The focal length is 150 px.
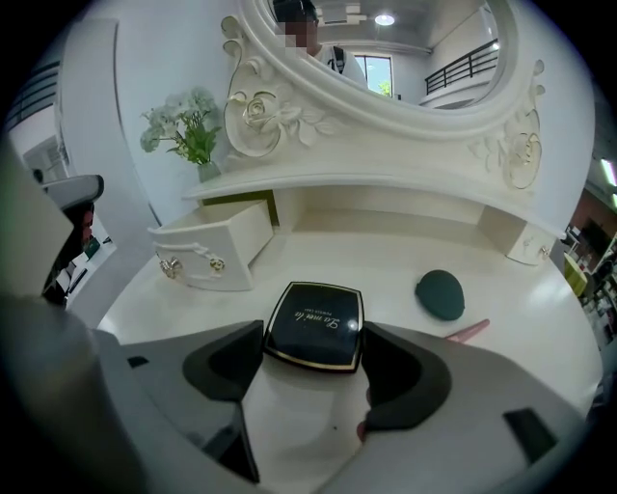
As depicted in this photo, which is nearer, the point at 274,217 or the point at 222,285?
the point at 222,285

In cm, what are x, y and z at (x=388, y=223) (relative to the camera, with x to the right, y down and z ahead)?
(13.2, -4.4, 22.6)

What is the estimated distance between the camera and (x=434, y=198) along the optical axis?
8.44 inches

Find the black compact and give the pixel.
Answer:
(316, 316)

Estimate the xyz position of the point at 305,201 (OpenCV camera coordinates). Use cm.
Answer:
(-1.0, -9.4, 27.3)

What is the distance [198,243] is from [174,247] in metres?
0.037

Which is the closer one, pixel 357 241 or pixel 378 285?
pixel 378 285

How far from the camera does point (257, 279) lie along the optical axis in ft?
0.524

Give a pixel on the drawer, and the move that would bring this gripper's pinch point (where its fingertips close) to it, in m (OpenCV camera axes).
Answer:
[207,253], offset (-0.087, -0.050, 0.011)

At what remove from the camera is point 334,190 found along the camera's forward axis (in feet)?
0.840

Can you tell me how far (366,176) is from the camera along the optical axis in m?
0.132

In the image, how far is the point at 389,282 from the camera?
0.142m

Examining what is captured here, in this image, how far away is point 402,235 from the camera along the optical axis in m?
0.198

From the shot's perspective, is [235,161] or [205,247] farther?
[235,161]

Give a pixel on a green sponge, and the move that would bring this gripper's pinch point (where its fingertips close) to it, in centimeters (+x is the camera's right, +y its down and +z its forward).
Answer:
(440,294), offset (13.2, -1.0, 0.3)

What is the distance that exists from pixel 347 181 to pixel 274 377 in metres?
0.177

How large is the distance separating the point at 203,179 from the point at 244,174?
13.2 centimetres

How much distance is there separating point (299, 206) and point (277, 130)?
5.49 inches

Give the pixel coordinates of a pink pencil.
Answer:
[467,331]

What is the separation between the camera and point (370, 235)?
0.205 metres

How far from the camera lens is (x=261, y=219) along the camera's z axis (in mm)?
185
